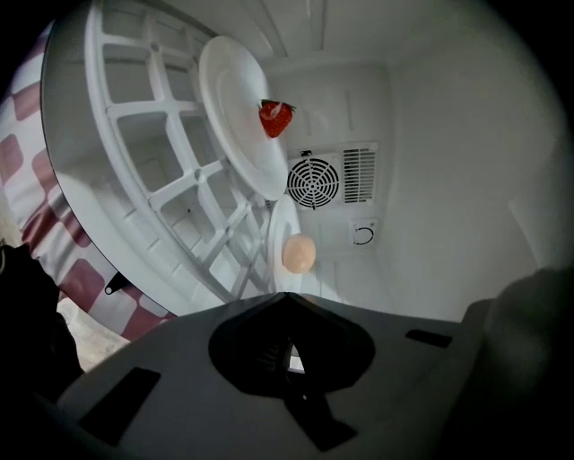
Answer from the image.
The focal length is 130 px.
Query: Give a pixel on the back-wall fan, and its distance along the optical axis in m.
Result: (314, 182), 0.194 meters
Query: what depth is the egg at
Result: 0.143 meters.
Query: What depth does the camera see point (384, 235) at?
Result: 0.227 meters or so.
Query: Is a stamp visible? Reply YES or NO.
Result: NO
Query: Can you measure point (317, 130) to point (308, 120)?
Result: roughly 0.018 meters
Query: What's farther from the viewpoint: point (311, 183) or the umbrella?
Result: I can't see the umbrella here.
